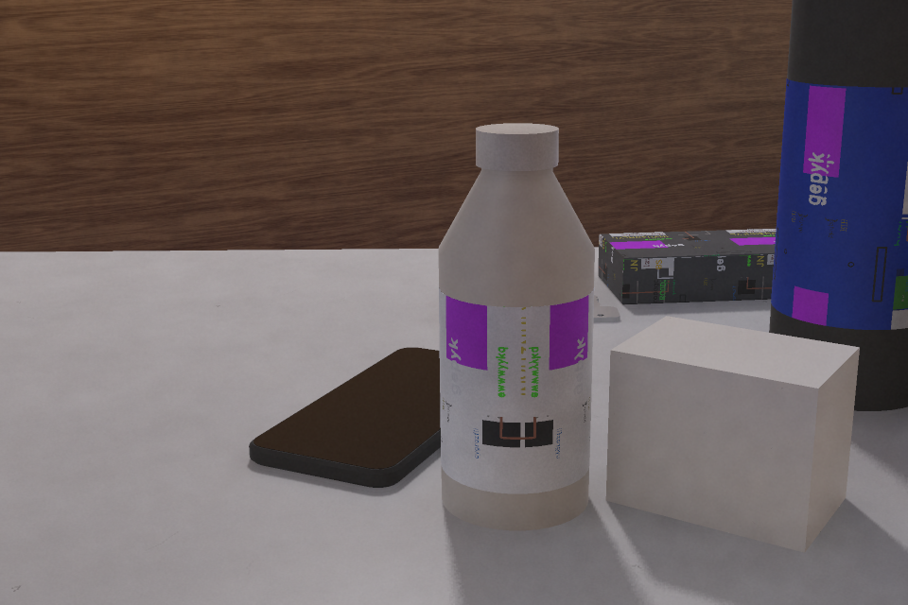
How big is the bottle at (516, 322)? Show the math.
Physical size ≈ 14.9 cm
Endpoints: (516, 123), (516, 529)
Size in the image = 529 − 123 = 406 px
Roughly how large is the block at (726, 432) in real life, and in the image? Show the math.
Physical size ≈ 9.3 cm
Endpoints: (608, 413), (849, 452)
Size in the image = √((849 − 608)² + (452 − 413)²) = 244 px
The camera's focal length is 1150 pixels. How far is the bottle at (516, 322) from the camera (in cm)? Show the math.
Depth = focal length × physical size ÷ size in the image = 1150 × 14.9 ÷ 406 = 42.2 cm
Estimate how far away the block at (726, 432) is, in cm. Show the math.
Depth = focal length × physical size ÷ size in the image = 1150 × 9.3 ÷ 244 = 43.8 cm
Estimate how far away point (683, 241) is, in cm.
74.5
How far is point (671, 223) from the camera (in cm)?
348.7
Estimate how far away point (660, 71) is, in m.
3.330
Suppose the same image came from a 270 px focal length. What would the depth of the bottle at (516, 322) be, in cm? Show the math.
Depth = focal length × physical size ÷ size in the image = 270 × 14.9 ÷ 406 = 9.9 cm
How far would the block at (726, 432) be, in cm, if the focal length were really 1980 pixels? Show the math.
Depth = focal length × physical size ÷ size in the image = 1980 × 9.3 ÷ 244 = 75.5 cm
